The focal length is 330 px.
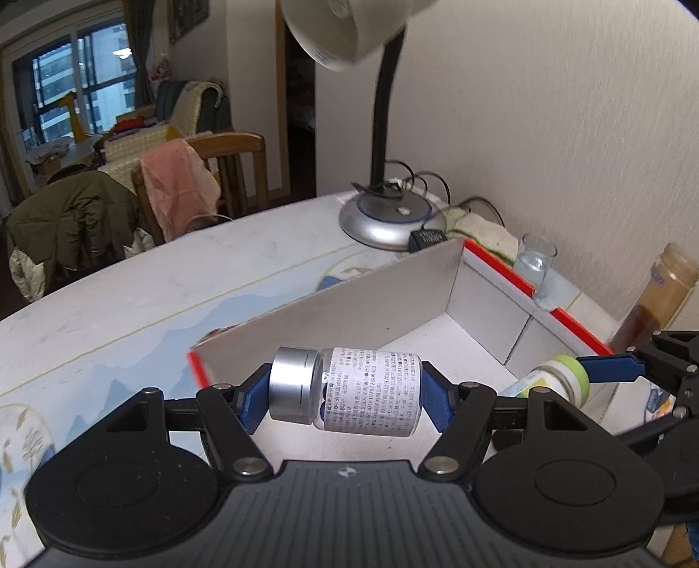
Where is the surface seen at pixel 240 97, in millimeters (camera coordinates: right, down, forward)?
(-619, -1137, 1607)

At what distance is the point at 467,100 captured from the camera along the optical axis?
52.9 cm

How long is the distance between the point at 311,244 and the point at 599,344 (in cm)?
40.2

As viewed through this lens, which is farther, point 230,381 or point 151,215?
point 151,215

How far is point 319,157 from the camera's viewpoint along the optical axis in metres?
1.06

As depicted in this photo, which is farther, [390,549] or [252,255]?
[252,255]

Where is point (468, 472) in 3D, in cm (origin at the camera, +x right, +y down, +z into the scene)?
(2.6, 3.9, 5.9)

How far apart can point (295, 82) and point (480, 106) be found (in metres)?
3.62

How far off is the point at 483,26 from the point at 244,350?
0.65 metres

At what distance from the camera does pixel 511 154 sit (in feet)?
1.66

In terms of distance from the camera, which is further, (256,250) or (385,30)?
(256,250)

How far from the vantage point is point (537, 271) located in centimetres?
37.6

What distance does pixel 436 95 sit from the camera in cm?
58.0

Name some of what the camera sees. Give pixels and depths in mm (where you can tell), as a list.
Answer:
- small clear bottle [350, 391]
- green-capped jar [551, 382]
- open red-and-white box [441, 280]: 337 mm

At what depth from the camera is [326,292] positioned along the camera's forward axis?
0.829ft

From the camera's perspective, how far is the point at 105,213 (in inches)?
33.07

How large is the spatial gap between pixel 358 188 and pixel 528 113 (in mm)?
337

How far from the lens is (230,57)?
4.619 feet
